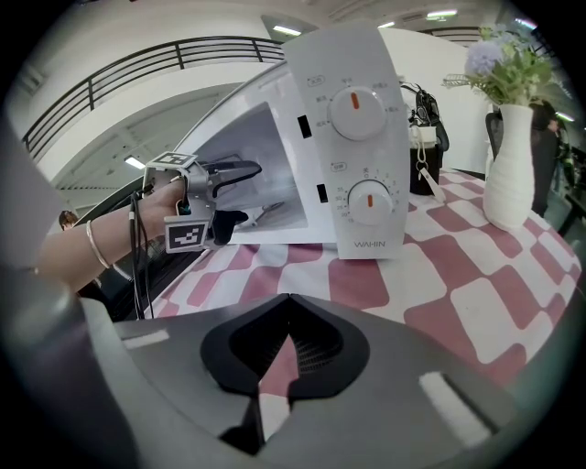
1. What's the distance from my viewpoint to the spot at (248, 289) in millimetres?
Roughly 206 millimetres from the viewpoint.
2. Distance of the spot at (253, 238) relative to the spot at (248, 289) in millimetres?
They're about 108 millimetres apart.
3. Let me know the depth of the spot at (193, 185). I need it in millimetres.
I'd estimate 151 millimetres.
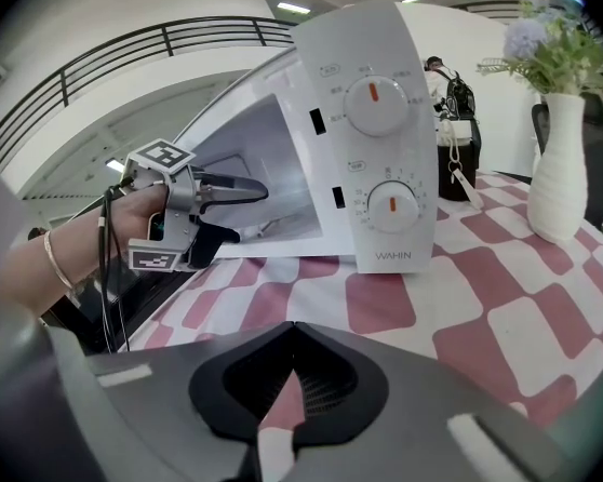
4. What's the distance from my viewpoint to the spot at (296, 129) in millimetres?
Roughly 145 millimetres from the viewpoint.
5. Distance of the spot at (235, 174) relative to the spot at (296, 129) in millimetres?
They're about 356 millimetres apart.
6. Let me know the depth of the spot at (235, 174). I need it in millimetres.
I'd estimate 437 millimetres.
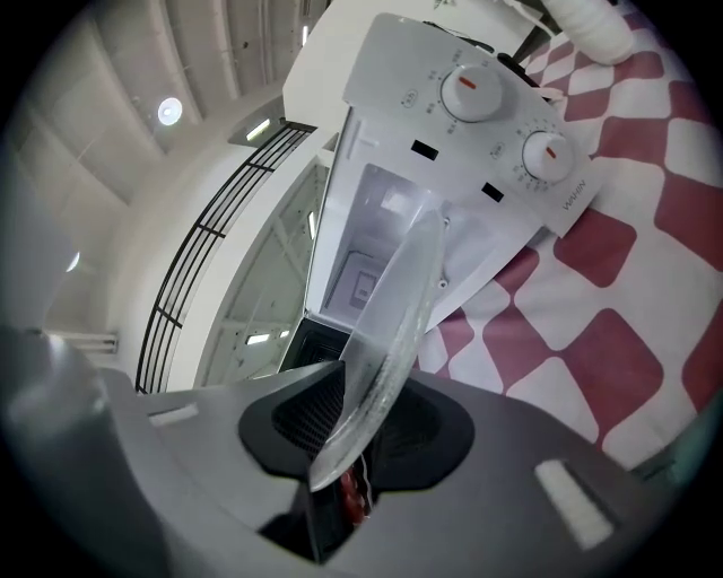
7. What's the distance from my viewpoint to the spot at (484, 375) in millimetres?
Roughly 171 millimetres from the viewpoint.
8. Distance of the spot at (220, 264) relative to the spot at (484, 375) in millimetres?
They're about 2424 millimetres apart.
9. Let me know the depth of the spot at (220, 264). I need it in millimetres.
I'd estimate 1706 millimetres.
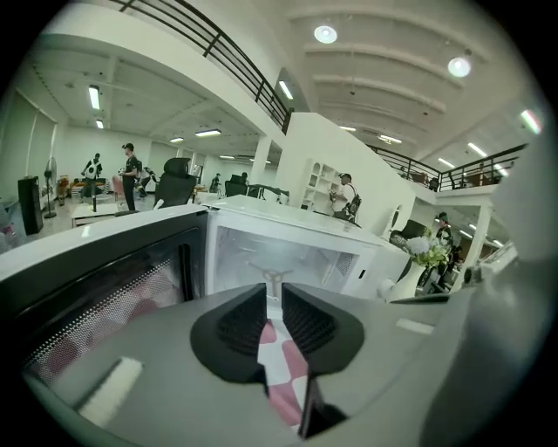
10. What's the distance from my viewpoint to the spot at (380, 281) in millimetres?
Roughly 225 millimetres from the viewpoint.
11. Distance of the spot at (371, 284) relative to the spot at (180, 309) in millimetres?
They're about 335 millimetres apart.
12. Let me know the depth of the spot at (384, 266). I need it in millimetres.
I'd estimate 222 millimetres.
